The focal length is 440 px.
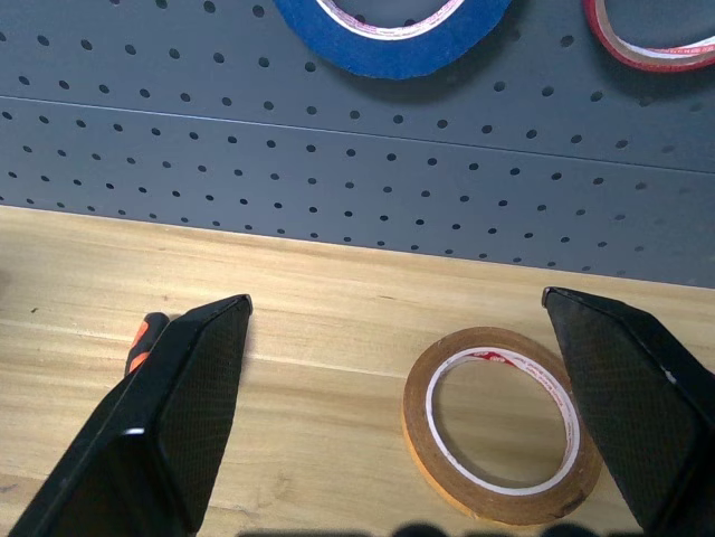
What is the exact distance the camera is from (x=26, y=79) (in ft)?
0.820

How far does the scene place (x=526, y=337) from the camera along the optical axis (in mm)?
272

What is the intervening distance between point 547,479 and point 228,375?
0.671 ft

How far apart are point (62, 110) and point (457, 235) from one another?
10.15 inches

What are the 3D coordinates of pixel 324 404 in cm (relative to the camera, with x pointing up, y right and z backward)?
(-7.6, -1.6, -24.6)

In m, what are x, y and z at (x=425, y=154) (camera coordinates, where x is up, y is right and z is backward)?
(0.065, 0.041, -0.252)

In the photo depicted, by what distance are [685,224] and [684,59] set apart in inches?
4.50

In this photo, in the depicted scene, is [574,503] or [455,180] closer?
[574,503]

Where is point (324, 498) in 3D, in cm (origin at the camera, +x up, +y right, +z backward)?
(-11.3, -1.4, -21.4)

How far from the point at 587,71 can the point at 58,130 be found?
299 millimetres

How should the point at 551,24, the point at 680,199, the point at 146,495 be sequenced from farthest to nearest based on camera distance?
the point at 680,199 → the point at 551,24 → the point at 146,495

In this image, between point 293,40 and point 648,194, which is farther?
point 648,194

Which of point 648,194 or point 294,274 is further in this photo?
point 294,274

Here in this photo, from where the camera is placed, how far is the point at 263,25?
0.692 feet

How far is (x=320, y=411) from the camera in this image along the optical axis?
0.243 m

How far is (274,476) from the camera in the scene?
0.220 m

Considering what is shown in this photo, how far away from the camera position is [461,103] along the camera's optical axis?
0.740ft

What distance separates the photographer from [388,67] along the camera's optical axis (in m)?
0.212

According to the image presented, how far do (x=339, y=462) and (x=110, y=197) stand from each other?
23.8 cm

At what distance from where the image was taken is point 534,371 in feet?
0.849

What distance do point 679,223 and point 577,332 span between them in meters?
0.239

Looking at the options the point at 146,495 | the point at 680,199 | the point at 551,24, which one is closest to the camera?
the point at 146,495

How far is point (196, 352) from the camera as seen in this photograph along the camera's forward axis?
0.072 meters
